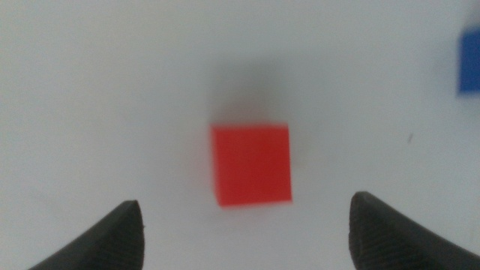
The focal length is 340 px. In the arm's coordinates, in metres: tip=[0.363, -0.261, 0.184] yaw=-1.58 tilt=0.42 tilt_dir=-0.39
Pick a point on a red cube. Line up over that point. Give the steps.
Red cube: at (250, 146)
Where the gripper would land: (225, 184)
Offset right in the image ~ 0.017 m
Offset up in the image ~ 0.023 m
Image right, in the arm's axes = (cos(yaw), sin(yaw)) = (cos(-1.58), sin(-1.58)) = (-0.009, -1.000)
Image up, in the arm's axes = (-sin(yaw), cos(yaw)) = (1.000, -0.009)
Move = offset right * image right + offset up * image up = 0.017 * (-0.009, -1.000) + 0.023 * (1.000, -0.009) = (0.023, -0.017) m
Target = tip + move = (0.363, -0.261) + (0.023, -0.017) = (0.386, -0.278) m
Distance to move = sqrt(0.023**2 + (-0.017)**2) = 0.029 m
Lined up to begin with (within 0.02 m)? 0.029 >= 0.02, so no
